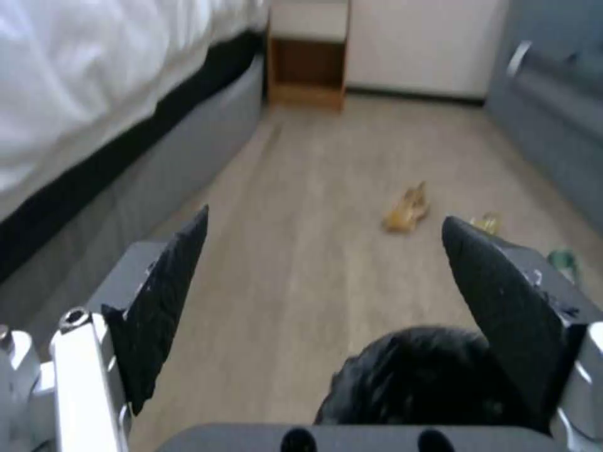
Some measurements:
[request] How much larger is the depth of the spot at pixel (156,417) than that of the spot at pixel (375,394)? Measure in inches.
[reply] Approximately 10.2 inches
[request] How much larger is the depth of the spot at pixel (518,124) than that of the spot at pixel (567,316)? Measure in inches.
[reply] Approximately 51.6 inches
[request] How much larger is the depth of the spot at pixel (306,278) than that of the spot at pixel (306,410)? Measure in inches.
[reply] Approximately 8.6 inches
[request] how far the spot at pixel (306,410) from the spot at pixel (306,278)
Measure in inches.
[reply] Approximately 10.3 inches
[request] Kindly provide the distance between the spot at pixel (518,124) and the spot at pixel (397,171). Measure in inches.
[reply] Approximately 27.0 inches
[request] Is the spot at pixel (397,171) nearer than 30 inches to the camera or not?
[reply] No
